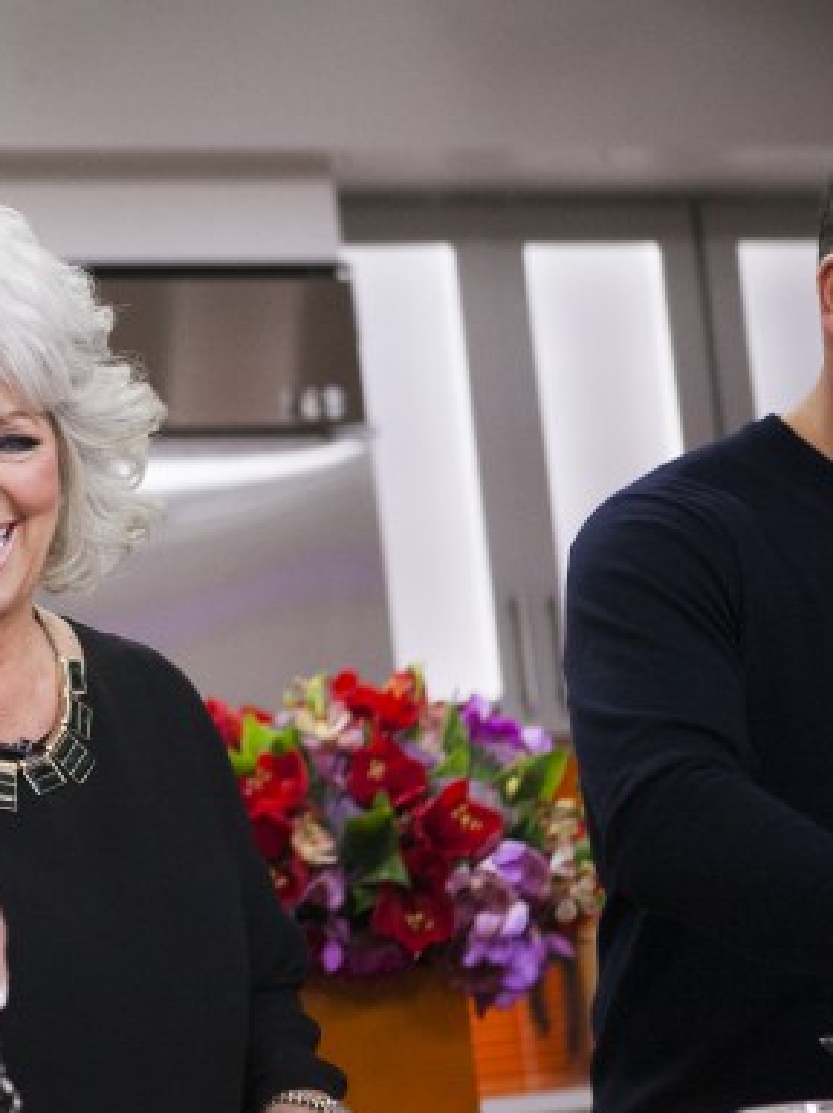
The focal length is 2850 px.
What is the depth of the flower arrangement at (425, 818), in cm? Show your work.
Edges: (254, 833), (586, 833)
Actual size ~ 28.0 cm
Apparent size = 586 - 254 = 332 px
Depth = focal length * actual size / apparent size = 2850 * 28.0 / 332 = 240.4 cm
